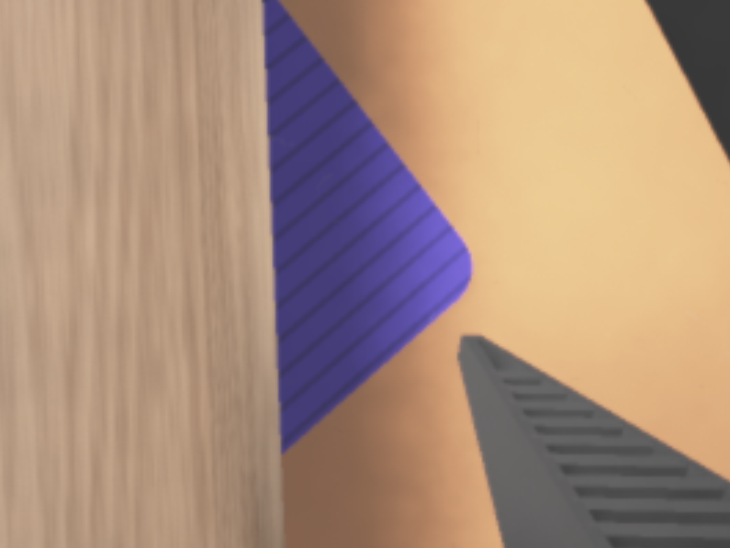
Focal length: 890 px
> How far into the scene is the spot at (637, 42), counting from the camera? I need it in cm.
About 31.8 centimetres.
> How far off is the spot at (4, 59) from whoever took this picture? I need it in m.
About 0.248 metres.
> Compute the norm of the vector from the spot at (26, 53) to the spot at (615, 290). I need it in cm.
About 20.6 centimetres.
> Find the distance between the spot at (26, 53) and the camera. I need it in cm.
About 25.0 centimetres.
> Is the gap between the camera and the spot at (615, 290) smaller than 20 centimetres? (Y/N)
N.
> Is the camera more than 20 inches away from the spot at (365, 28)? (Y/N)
N.
